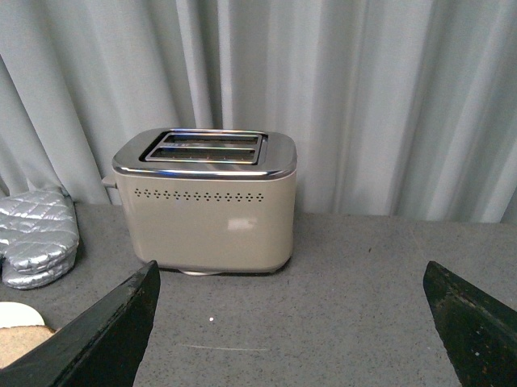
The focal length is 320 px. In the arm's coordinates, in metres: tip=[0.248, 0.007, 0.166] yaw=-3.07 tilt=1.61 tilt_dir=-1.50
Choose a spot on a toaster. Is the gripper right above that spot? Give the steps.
Toaster: pixel (207, 193)
Where the gripper would land: below the picture
Offset right in the picture: about -0.080 m
Offset up in the picture: about 0.286 m
Picture right, in the arm's axes = (cos(yaw), sin(yaw)) = (cos(-3.07), sin(-3.07)) = (-0.997, -0.072)
Picture up, in the arm's axes = (-sin(yaw), cos(yaw)) = (0.072, -0.997)
Move = offset right * picture right + offset up * picture up = -0.080 * (-0.997, -0.072) + 0.286 * (0.072, -0.997) = (0.100, -0.279) m
Goal = tip + move = (0.248, 0.007) + (0.100, -0.279) = (0.348, -0.272) m
Length of the move = sqrt(0.100^2 + (-0.279)^2) = 0.296 m
Lined up (within 0.02 m)? 0.296 >= 0.02, so no
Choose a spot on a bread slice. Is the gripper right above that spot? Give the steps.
Bread slice: pixel (18, 340)
Where the gripper would land: below the picture
Offset right in the picture: about -0.311 m
Offset up in the picture: about 0.183 m
Picture right, in the arm's axes = (cos(yaw), sin(yaw)) = (cos(-3.07), sin(-3.07)) = (-0.997, -0.072)
Picture up, in the arm's axes = (-sin(yaw), cos(yaw)) = (0.072, -0.997)
Move = offset right * picture right + offset up * picture up = -0.311 * (-0.997, -0.072) + 0.183 * (0.072, -0.997) = (0.323, -0.160) m
Goal = tip + move = (0.248, 0.007) + (0.323, -0.160) = (0.571, -0.153) m
Length of the move = sqrt(0.323^2 + (-0.160)^2) = 0.360 m
Lined up (within 0.02 m)? 0.360 >= 0.02, so no
